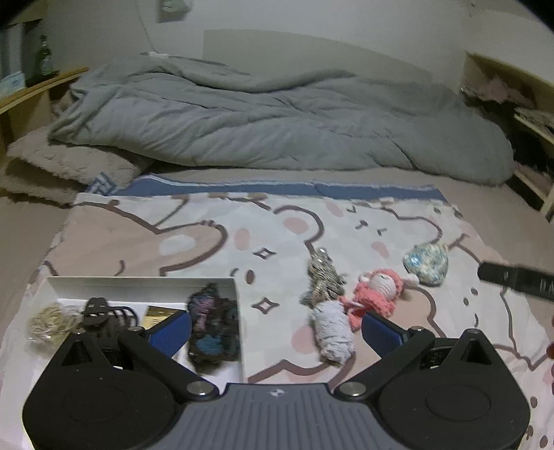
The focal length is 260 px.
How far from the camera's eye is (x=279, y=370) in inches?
11.35

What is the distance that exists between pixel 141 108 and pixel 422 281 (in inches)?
29.35

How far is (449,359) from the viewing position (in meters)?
0.064

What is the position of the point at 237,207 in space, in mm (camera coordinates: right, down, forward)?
(-74, -86, 488)

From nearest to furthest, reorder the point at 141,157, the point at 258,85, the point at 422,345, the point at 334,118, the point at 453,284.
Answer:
the point at 422,345, the point at 453,284, the point at 141,157, the point at 334,118, the point at 258,85

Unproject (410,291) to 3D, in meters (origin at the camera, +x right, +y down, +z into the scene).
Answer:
(0.229, 0.066, 0.397)

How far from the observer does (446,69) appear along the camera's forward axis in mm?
939

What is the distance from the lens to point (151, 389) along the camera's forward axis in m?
0.055

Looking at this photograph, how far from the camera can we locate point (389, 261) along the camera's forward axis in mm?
444

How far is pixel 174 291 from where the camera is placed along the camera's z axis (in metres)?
0.332

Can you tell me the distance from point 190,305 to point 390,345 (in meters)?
0.228

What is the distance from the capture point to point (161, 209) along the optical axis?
0.475 m

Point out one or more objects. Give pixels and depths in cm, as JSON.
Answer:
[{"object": "rumpled grey duvet", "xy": [277, 121], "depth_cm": 67.7}, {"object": "cartoon-bear sheet", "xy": [194, 235], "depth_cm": 44.3}, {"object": "bed", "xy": [467, 194], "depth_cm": 71.4}]

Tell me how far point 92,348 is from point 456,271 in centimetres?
56.2

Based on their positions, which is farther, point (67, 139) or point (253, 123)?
point (253, 123)

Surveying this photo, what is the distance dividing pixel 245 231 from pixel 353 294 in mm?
213

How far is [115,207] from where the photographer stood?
44.3cm

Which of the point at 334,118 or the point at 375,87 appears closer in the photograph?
the point at 334,118
